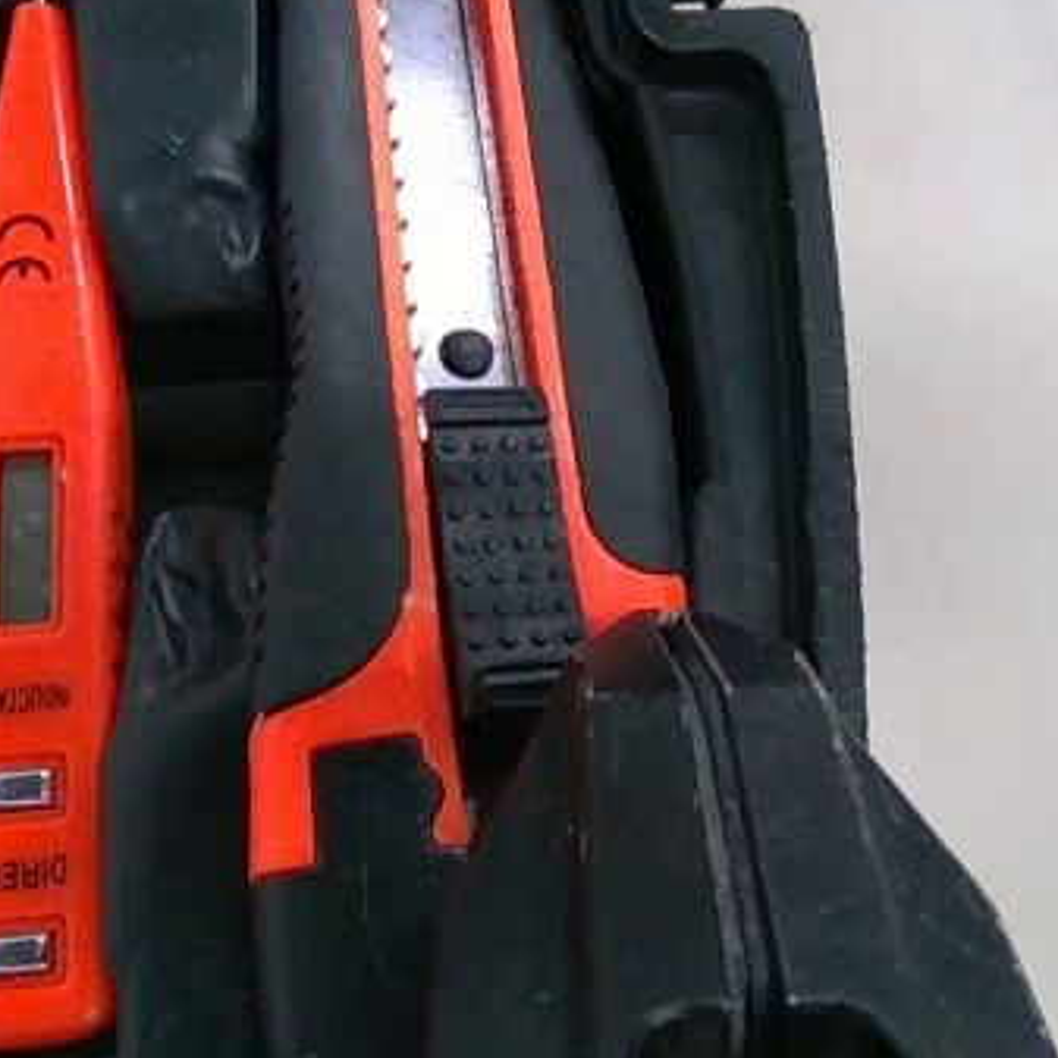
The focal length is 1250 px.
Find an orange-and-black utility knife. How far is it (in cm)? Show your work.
Pixel: (459, 431)
Edges: (277, 476), (675, 490)
Span in pixels = √((675 − 277)² + (490 − 476)²) = 398 px
Real span ≈ 3.4 cm
Distance from the camera = focal length × real span / span in pixels = 1250 × 3.4 / 398 = 10.7 cm
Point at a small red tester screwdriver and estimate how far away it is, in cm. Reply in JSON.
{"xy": [23, 588], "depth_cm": 10.9}
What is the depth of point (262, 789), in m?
0.096
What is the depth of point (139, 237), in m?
0.117
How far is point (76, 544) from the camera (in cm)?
11.0
